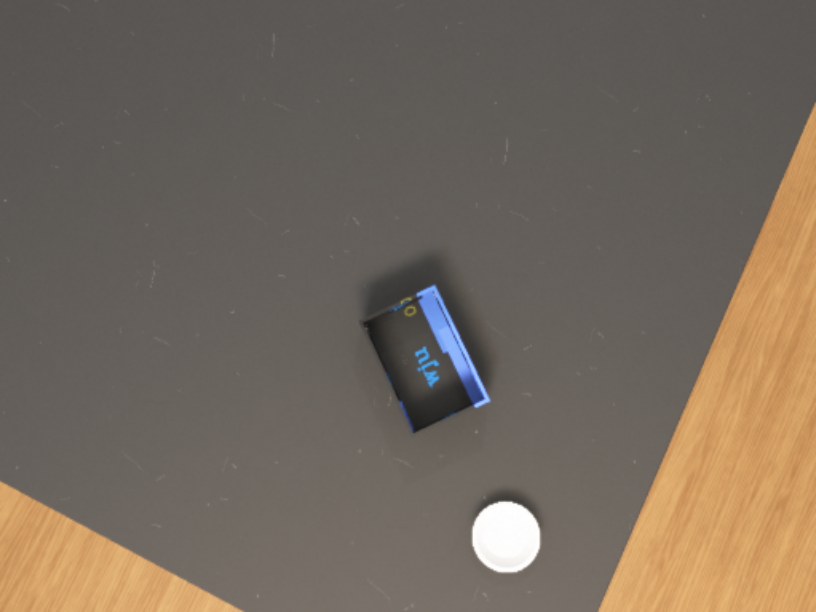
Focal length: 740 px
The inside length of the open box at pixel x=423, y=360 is 9.6 cm.
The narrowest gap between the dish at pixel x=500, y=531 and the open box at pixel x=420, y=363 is 7.6 cm.
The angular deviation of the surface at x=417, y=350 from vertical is 90°.
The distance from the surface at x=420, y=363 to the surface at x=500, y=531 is 14.8 cm.
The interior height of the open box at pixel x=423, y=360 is 3.0 cm.
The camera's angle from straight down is 5°.
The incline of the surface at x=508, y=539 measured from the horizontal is 0°.
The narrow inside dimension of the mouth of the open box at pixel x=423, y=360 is 6.2 cm.
